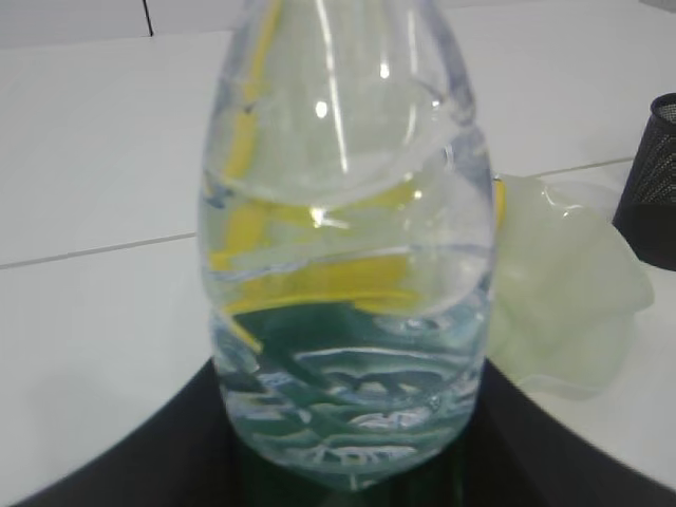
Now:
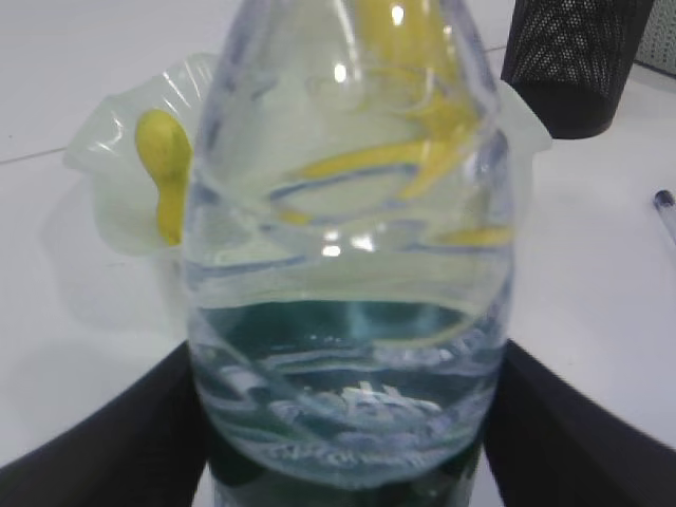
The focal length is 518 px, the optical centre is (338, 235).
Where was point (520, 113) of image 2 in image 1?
[628, 262]
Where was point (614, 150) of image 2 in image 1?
out of view
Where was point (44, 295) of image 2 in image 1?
hidden
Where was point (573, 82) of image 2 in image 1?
out of view
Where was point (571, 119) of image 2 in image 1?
out of view
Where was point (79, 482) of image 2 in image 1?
on the gripper
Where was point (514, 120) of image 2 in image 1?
[623, 268]
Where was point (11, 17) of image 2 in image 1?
[196, 94]
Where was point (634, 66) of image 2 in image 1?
out of view
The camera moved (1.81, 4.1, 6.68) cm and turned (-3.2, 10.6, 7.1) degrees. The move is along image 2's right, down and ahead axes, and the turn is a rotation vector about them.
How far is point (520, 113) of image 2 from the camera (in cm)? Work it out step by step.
Same point in image 1: (628, 262)
Lens distortion: small
With the camera's turn undone = (628, 262) rotated by (3.2, -10.6, -7.1) degrees = (512, 204)
Shift in y = 204 - 113 = 91 px
Pixels from centre = 204 - 235 = -31 px
Depth = (focal length · move down - pixels from centre · move ahead) / shift = (518 · 4.1 - (-31) · 6.68) / 91 = (2123.8 - (-207.08)) / 91 = 2330.88 / 91 = 25.6 cm
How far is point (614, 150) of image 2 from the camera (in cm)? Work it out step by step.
Same point in image 1: out of view, so can't triangulate
Depth ≈ 33.2 cm
